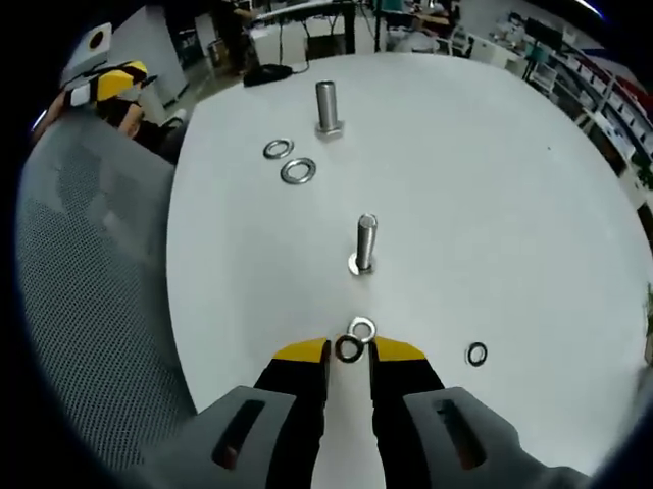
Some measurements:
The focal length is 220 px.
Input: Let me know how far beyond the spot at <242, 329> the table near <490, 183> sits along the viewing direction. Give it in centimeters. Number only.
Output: 4.9
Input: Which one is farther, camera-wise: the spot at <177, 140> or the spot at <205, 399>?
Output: spot at <177, 140>
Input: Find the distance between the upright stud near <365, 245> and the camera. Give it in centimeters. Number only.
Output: 11.5
